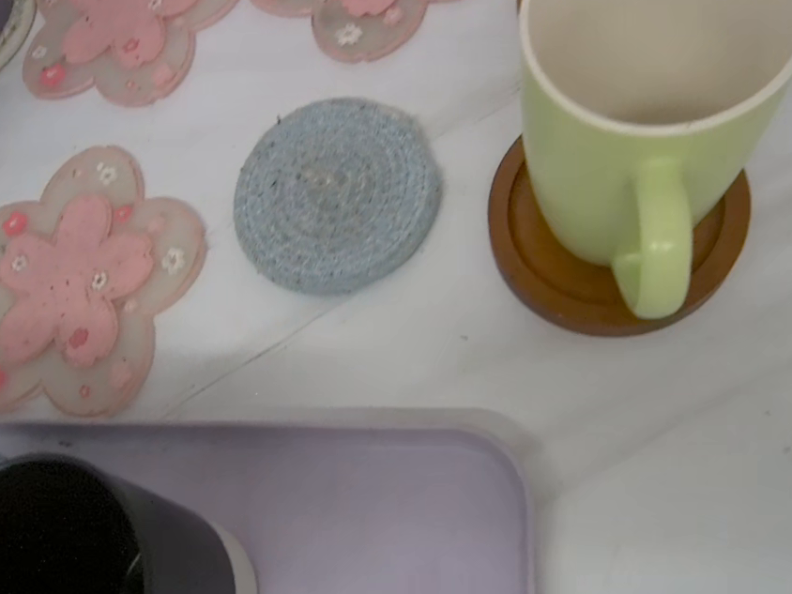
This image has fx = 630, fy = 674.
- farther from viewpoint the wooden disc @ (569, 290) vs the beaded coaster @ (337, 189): the beaded coaster
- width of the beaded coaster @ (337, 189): 10.5 cm
